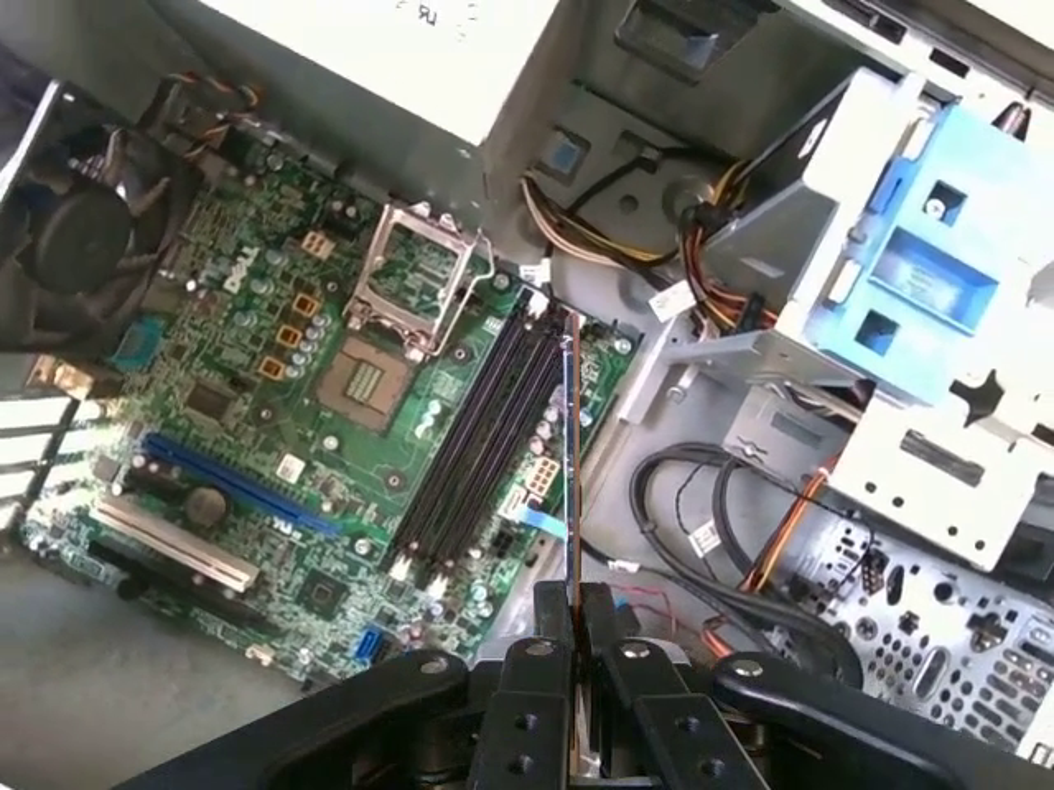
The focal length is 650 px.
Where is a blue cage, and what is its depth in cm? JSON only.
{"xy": [939, 265], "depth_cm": 19.7}
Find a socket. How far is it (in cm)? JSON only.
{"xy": [387, 315], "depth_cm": 33.4}
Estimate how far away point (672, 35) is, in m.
0.20
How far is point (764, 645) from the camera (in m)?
0.34
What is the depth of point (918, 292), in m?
0.20
